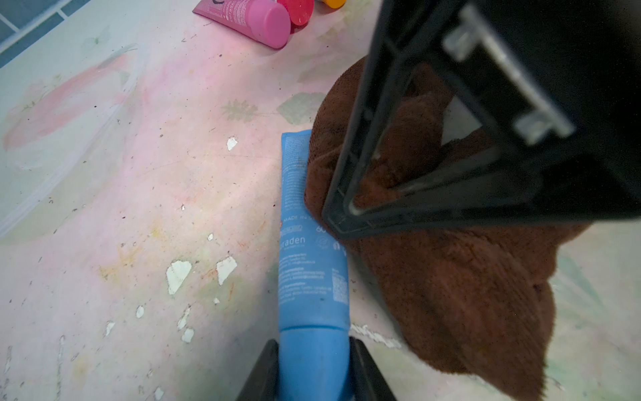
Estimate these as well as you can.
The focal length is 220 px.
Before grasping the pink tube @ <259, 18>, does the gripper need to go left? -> Yes
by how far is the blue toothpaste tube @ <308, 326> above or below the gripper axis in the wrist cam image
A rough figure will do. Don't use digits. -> Up by two centimetres
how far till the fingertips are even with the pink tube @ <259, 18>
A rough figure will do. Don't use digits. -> Sixteen centimetres
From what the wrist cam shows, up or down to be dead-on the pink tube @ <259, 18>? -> Up
